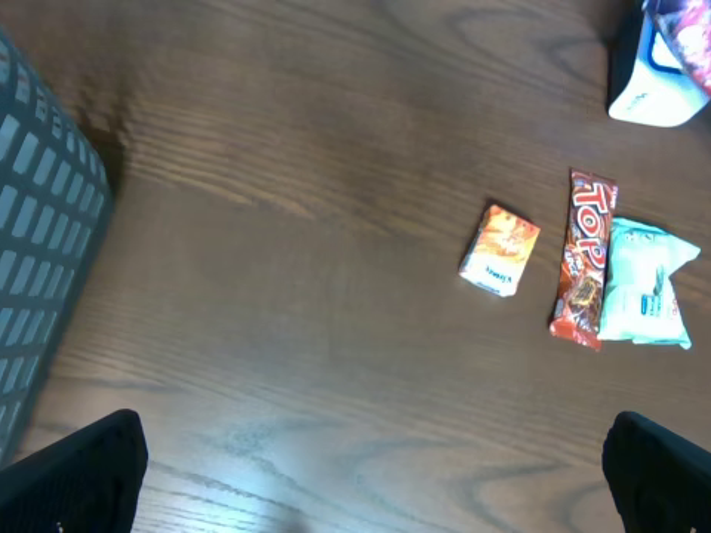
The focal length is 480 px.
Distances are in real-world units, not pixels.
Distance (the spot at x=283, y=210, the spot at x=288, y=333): 11.9 centimetres
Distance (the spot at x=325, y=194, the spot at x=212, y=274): 13.3 centimetres
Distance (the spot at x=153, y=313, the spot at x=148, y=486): 15.3 centimetres
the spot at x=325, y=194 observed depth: 48.0 centimetres
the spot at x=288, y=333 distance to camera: 45.7 centimetres
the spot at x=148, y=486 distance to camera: 43.0 centimetres
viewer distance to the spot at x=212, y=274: 46.1 centimetres
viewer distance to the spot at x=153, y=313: 45.2 centimetres
